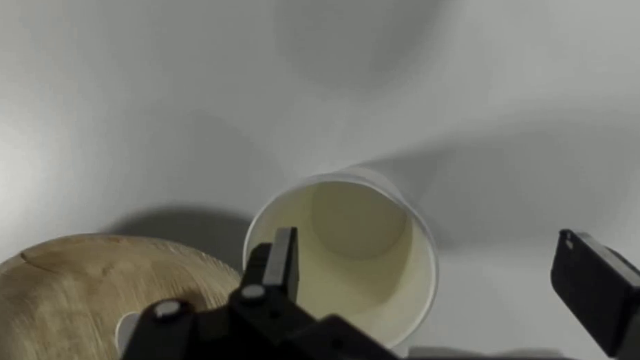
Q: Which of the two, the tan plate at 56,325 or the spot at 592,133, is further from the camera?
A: That would be the tan plate at 56,325.
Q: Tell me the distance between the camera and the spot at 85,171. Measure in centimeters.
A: Somewhere near 30 centimetres.
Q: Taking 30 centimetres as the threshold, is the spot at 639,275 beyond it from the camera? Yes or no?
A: No
